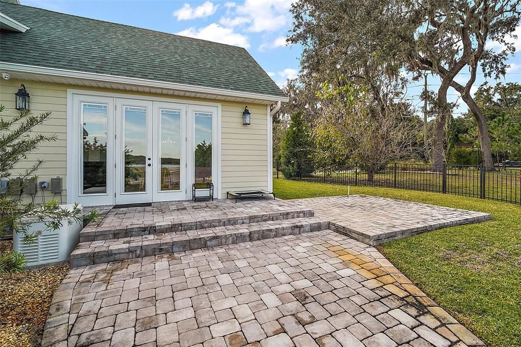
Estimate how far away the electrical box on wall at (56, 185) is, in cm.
486.3
